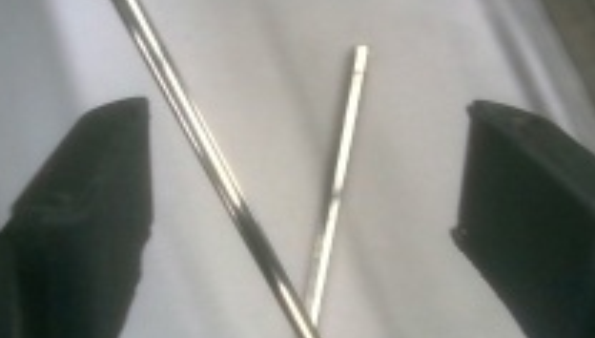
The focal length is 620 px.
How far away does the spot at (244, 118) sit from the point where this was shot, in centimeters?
24.7 cm

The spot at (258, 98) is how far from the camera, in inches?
9.8 in

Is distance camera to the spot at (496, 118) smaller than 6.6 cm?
Nope

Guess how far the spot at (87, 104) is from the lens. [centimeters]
24.0 cm

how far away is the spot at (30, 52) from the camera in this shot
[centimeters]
24.2 cm

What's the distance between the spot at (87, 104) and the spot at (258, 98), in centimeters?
6.8 cm

